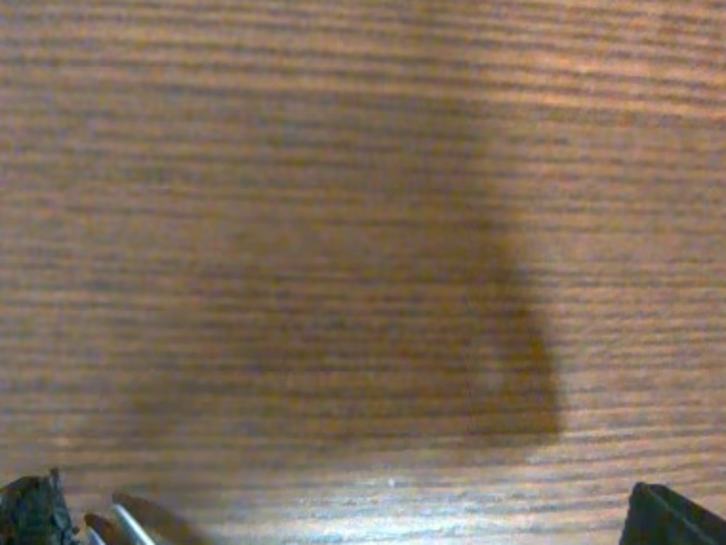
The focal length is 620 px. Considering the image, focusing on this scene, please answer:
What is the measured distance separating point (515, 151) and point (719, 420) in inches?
2.62

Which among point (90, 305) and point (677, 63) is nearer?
point (90, 305)

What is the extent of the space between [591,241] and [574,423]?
1.35 inches

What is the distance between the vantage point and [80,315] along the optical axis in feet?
0.322

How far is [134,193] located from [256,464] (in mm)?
50

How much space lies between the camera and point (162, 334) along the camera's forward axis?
101 millimetres

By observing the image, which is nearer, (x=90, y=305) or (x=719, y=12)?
(x=90, y=305)

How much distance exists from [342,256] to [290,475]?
39 millimetres

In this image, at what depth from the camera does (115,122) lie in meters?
0.099

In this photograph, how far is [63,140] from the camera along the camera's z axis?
0.321 feet

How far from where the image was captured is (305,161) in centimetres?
10.6

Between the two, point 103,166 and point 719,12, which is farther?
point 719,12

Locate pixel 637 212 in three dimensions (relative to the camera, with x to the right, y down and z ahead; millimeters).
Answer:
(52, -11, 119)

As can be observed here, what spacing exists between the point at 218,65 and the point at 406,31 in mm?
33

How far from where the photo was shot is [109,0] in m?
0.099

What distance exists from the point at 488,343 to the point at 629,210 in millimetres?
37

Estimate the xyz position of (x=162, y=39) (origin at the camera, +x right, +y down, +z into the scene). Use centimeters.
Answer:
(-3.3, -3.8, 10.1)

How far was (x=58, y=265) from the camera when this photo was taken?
9.8 centimetres

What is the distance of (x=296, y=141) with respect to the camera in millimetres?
106

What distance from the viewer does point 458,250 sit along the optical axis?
0.111 metres

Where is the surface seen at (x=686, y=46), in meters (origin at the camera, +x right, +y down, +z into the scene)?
(0.062, -0.043, 0.121)
